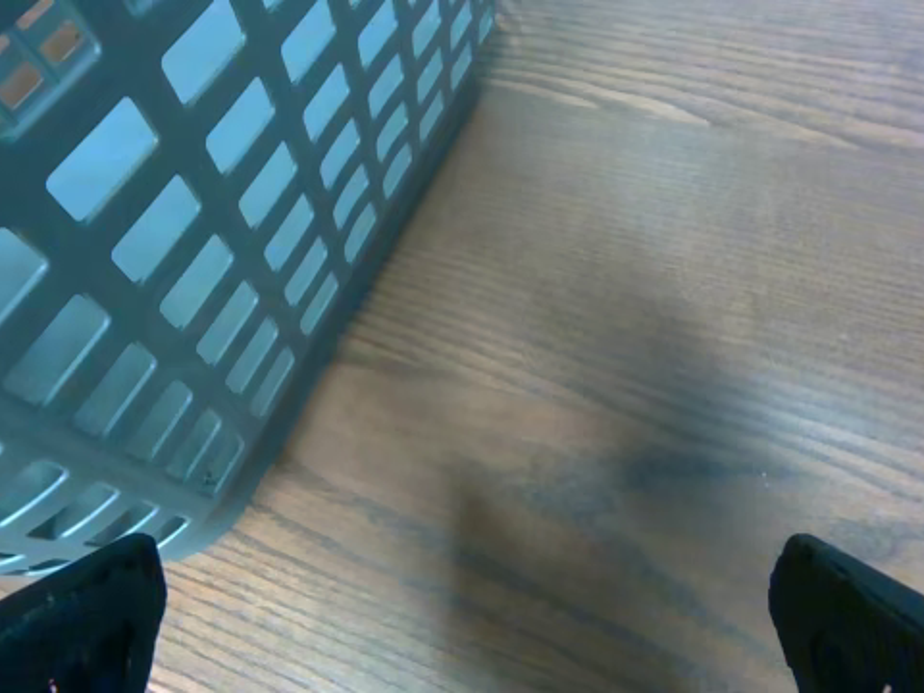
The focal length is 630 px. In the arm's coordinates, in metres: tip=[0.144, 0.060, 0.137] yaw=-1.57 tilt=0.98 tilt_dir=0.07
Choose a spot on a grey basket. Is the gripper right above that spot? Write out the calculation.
Grey basket: pixel (141, 164)
Where the gripper would land: (506, 646)
Offset right in the image ≈ -0.069 m
Offset up in the image ≈ 0.083 m
Image right, in the arm's axes = (cos(yaw), sin(yaw)) = (cos(-1.57), sin(-1.57)) = (0.001, -1.000)
Image up, in the arm's axes = (-sin(yaw), cos(yaw)) = (1.000, 0.001)
Move = offset right × image right + offset up × image up = -0.069 × (0.001, -1.000) + 0.083 × (1.000, 0.001) = (0.083, 0.069) m
New position = tip + move = (0.144, 0.060) + (0.083, 0.069) = (0.227, 0.129) m
Distance to move = √(0.083² + 0.069²) = 0.108 m
Lined up (within 0.02 m)? 0.108 ≥ 0.02, so no
